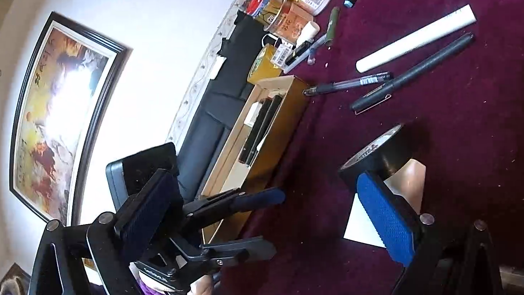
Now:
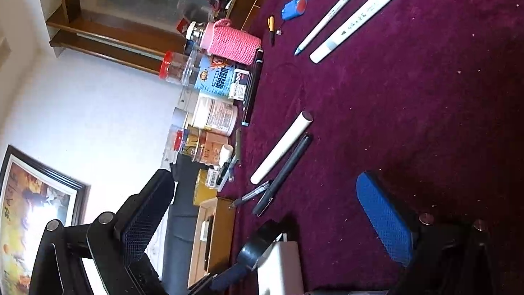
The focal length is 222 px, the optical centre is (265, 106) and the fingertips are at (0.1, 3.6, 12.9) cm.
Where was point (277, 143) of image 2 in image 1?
[412, 32]
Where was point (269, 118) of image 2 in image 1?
[390, 5]
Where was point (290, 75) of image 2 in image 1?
out of view
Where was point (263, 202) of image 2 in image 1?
[374, 98]
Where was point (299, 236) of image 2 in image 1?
[432, 157]
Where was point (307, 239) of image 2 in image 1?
[446, 164]
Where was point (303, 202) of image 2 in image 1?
[447, 112]
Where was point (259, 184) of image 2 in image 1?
[367, 73]
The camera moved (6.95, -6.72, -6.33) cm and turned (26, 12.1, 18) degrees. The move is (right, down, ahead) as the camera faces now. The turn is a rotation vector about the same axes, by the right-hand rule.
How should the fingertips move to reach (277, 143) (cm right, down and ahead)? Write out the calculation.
Same point in image 1: (412, 32)
Lens distortion: too large to triangulate
Estimated depth ≈ 26.9 cm
Right of the camera = (x - centre x) · depth / focal length = (277 - 265) · 26.9 / 222 = 1.5 cm
Down from the camera = (y - centre y) · depth / focal length = (143 - 106) · 26.9 / 222 = 4.5 cm
Offset = (right, down, depth) - fingertips = (1.5, 4.5, 26.9) - (0.1, 3.6, 12.9) = (1.4, 0.9, 14.0) cm
Between the fingers? no
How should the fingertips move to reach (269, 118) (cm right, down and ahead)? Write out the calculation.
Same point in image 1: (390, 5)
Lens distortion: too large to triangulate
Estimated depth ≈ 35.0 cm
Right of the camera = (x - centre x) · depth / focal length = (269 - 265) · 35.0 / 222 = 0.6 cm
Down from the camera = (y - centre y) · depth / focal length = (118 - 106) · 35.0 / 222 = 1.9 cm
Offset = (right, down, depth) - fingertips = (0.6, 1.9, 35.0) - (0.1, 3.6, 12.9) = (0.5, -1.7, 22.1) cm
Between the fingers? no
